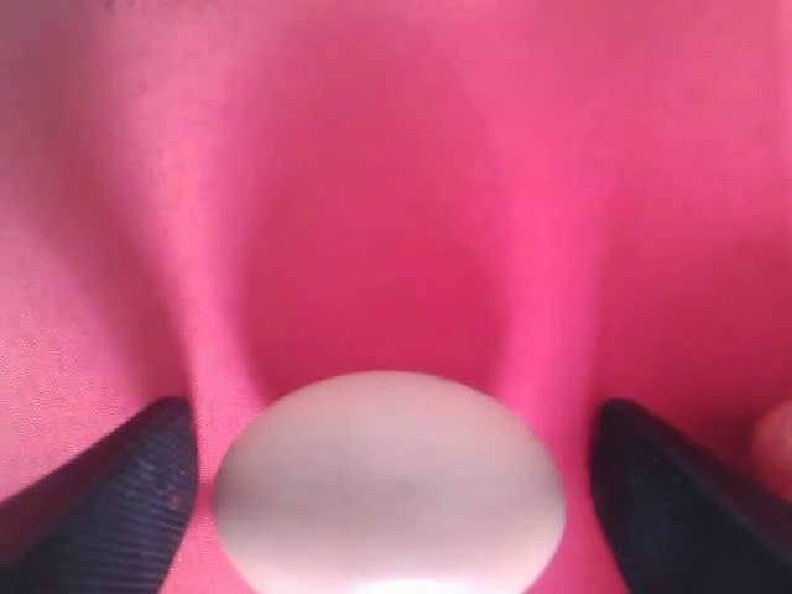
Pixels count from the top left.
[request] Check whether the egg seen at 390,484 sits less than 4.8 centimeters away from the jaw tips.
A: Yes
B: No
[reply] A
